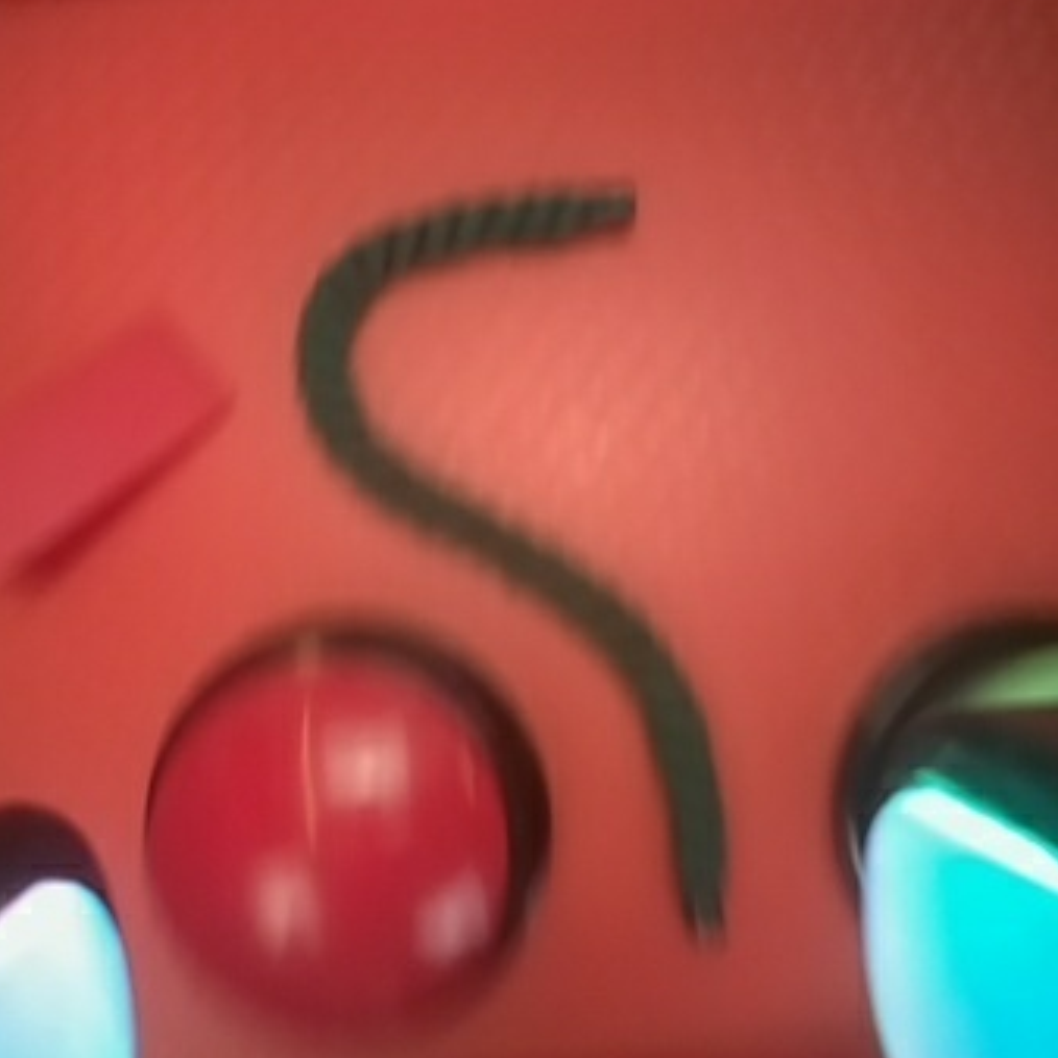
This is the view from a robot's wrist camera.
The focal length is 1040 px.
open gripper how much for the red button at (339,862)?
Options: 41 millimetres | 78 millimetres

78 millimetres

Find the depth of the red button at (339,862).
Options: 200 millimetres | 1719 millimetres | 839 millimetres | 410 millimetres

200 millimetres

